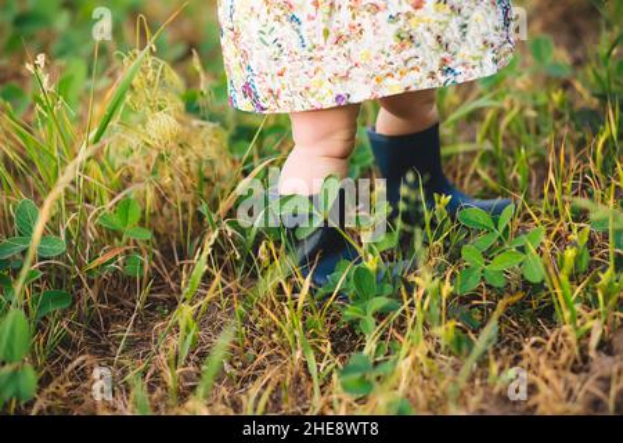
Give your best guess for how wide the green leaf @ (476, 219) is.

about 0.02 metres

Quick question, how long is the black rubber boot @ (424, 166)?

about 0.17 metres

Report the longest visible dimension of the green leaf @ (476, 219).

about 0.04 metres

